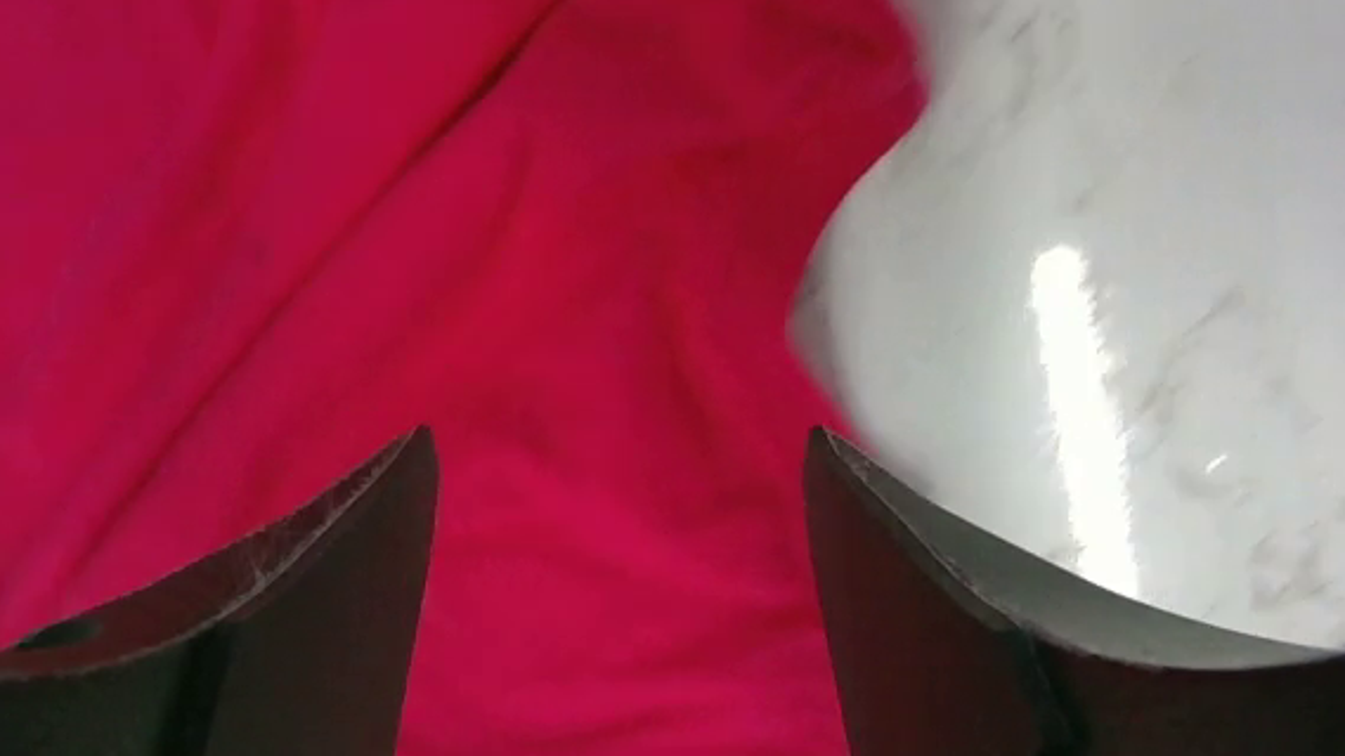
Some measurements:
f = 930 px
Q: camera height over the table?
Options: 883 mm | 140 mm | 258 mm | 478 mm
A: 258 mm
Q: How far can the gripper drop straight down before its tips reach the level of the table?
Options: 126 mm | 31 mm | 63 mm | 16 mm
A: 126 mm
